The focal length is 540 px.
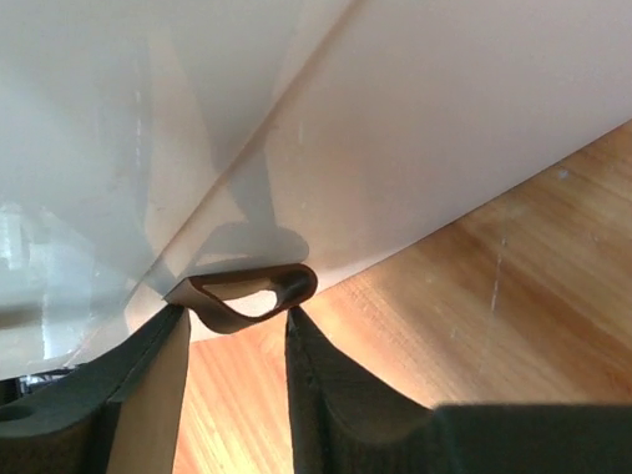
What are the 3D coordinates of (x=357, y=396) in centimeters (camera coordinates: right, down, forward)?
(0.6, 2.4, 8.2)

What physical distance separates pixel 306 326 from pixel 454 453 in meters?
0.088

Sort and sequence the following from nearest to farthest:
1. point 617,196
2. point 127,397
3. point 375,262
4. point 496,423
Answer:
point 496,423, point 127,397, point 617,196, point 375,262

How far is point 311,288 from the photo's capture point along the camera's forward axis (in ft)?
0.488

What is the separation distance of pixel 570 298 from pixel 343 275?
0.067 meters

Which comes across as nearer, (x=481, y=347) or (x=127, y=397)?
(x=127, y=397)

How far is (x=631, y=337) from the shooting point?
4.21 inches

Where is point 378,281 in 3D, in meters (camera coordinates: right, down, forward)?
(0.018, 0.013, 0.163)

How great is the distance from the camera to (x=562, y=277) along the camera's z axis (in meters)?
0.117

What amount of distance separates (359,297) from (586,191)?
0.077 m

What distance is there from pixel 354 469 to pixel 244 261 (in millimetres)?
90

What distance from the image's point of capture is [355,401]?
7.9 cm

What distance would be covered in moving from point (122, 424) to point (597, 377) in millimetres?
93

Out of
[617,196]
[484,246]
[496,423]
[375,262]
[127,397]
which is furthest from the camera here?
[375,262]

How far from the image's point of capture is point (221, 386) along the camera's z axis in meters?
0.266

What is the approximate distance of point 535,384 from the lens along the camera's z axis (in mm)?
124

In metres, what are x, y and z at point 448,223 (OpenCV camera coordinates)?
(0.033, -0.003, 0.140)

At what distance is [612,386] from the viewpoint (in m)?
0.111

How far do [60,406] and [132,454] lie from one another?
1.2cm

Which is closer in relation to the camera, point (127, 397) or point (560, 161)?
point (127, 397)

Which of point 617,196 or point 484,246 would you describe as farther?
point 484,246

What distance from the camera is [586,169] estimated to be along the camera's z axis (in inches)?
4.38

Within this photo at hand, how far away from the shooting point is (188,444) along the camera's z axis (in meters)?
0.313
